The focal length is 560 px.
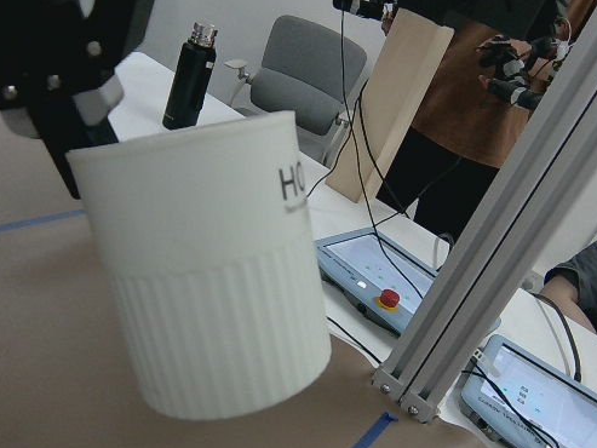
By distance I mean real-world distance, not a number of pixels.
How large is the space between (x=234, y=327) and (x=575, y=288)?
132.1cm

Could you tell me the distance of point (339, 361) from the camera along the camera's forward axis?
1.872 feet

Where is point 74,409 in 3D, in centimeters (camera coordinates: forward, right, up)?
(41.2, -16.7, -13.8)

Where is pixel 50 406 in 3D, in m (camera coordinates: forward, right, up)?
(0.407, -0.182, -0.134)

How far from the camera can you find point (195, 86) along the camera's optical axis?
46.31 inches

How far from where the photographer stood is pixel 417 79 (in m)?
1.13

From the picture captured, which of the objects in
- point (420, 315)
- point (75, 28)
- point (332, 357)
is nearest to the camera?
point (75, 28)

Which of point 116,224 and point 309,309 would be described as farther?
point 309,309

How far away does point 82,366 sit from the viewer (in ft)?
1.48

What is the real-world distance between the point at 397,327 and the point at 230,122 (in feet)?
2.21

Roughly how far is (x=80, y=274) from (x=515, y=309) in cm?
82.6

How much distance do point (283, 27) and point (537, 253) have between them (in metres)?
2.27

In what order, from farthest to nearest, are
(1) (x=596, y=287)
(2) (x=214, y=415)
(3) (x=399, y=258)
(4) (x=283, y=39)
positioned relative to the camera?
1. (4) (x=283, y=39)
2. (1) (x=596, y=287)
3. (3) (x=399, y=258)
4. (2) (x=214, y=415)

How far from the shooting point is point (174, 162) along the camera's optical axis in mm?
180

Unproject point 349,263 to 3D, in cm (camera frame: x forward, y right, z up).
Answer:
(92.3, 8.4, -6.5)

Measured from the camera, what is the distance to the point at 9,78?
18.6 centimetres

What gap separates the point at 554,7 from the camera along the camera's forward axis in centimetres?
97.8

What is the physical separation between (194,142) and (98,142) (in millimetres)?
54

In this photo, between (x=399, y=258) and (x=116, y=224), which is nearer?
(x=116, y=224)

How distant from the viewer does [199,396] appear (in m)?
0.20

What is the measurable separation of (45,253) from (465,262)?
0.40 meters

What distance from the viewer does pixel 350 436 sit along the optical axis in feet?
1.60

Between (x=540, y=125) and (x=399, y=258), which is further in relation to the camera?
(x=399, y=258)
